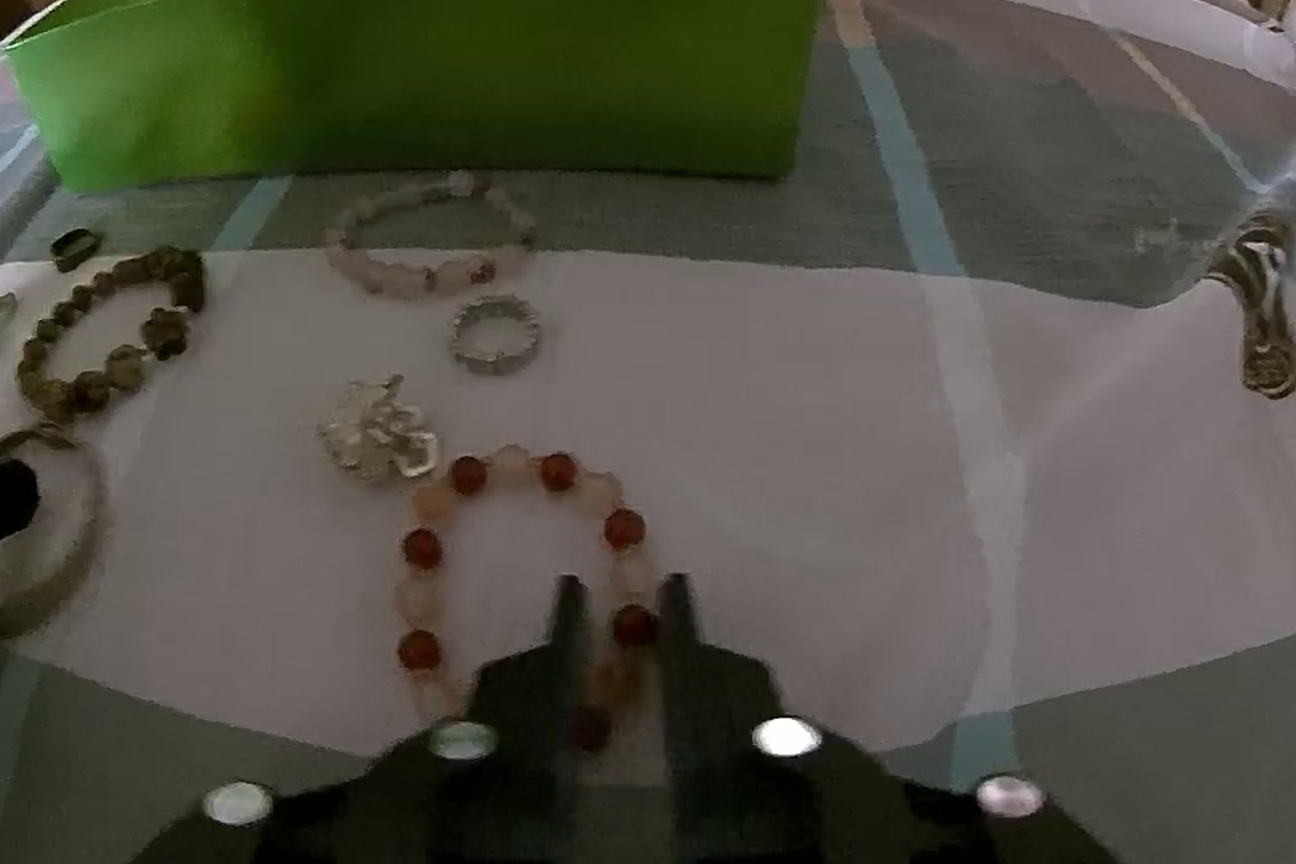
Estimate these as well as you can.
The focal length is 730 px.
- Exceeds 5.3 cm in width: the silver brooch at x=379, y=437? True or false?
- false
